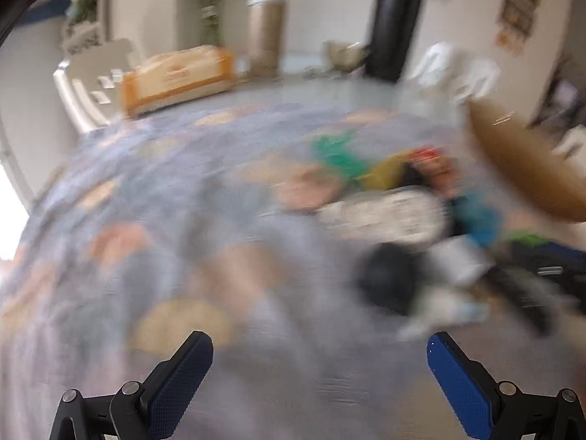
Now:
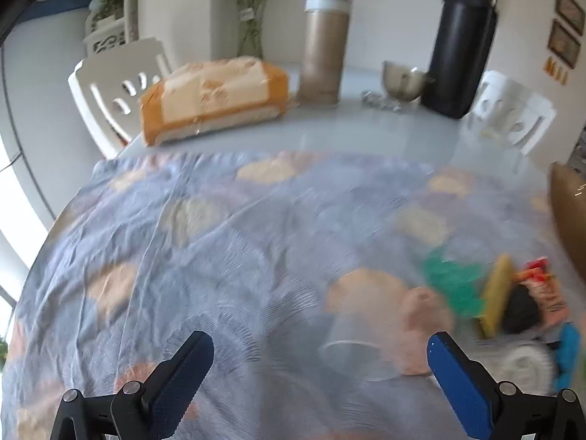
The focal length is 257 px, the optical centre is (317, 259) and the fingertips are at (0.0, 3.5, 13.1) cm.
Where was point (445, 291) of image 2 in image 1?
[339, 167]
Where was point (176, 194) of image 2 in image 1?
[148, 139]
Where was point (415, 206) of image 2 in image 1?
[329, 128]
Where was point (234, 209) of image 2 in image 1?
[190, 139]
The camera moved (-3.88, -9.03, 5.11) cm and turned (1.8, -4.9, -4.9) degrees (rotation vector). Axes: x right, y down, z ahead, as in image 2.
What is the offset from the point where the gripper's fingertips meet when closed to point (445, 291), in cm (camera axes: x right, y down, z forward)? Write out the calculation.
Same point in image 1: (339, 167)
Lens distortion: too large to triangulate
Depth by eye ≈ 14.5 cm
Right of the camera ≈ 8.0 cm
Down from the camera ≈ 2.0 cm
From the fingertips = (right, down, depth) - fingertips = (8.0, 2.0, 14.5) - (0.0, 3.5, 13.1) = (8.0, -1.5, 1.4) cm
Is that point where the fingertips would close? no
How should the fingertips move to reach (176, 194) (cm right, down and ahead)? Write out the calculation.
Same point in image 1: (148, 139)
Lens distortion: too large to triangulate
Depth by eye ≈ 19.8 cm
Right of the camera ≈ -12.5 cm
Down from the camera ≈ -5.7 cm
From the fingertips = (right, down, depth) - fingertips = (-12.5, -5.7, 19.8) - (0.0, 3.5, 13.1) = (-12.5, -9.2, 6.7) cm
Is that point where the fingertips would close? no
